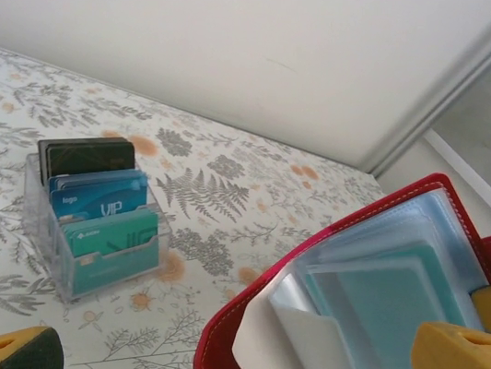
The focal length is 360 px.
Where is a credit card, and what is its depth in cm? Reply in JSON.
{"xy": [87, 202], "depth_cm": 31.2}
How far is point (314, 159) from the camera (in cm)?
78.9
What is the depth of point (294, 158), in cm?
73.2
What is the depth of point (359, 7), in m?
0.637
